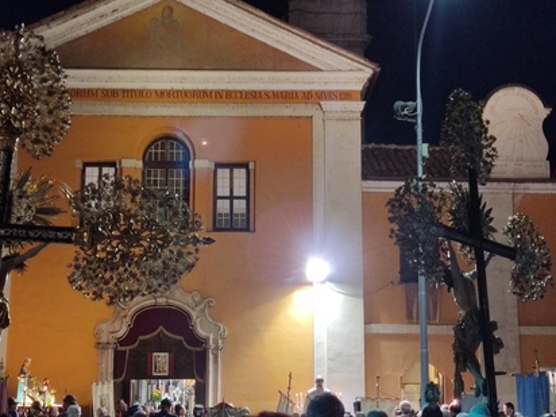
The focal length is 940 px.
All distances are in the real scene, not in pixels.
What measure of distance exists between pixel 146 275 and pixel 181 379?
46.1 ft

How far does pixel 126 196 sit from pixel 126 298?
89 cm

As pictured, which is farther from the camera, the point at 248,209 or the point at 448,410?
the point at 248,209

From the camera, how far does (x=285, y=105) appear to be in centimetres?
2246

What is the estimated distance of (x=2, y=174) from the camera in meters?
8.05

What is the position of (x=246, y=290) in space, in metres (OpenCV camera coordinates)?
(-0.74, 1.91, 21.78)

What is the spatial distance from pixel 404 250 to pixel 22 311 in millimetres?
12185

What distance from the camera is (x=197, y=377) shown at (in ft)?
70.5

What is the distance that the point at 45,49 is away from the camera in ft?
27.0

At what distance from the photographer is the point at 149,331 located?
2155 cm

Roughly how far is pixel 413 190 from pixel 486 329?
3.01m

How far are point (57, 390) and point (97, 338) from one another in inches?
57.8

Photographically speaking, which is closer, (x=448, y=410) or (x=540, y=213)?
(x=448, y=410)

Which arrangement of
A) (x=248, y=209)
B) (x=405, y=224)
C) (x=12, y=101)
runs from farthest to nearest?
(x=248, y=209) → (x=405, y=224) → (x=12, y=101)

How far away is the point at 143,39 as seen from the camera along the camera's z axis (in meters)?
22.4

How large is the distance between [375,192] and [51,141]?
16.6 m

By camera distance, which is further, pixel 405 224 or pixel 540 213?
pixel 540 213

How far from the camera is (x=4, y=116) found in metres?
7.91

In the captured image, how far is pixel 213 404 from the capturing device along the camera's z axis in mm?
21158

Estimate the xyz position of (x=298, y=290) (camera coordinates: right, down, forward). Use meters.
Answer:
(0.49, 1.92, 21.86)

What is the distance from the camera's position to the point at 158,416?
13272mm

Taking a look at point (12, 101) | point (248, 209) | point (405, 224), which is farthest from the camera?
point (248, 209)

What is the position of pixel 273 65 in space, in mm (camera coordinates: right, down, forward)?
(-114, -3433, 22548)
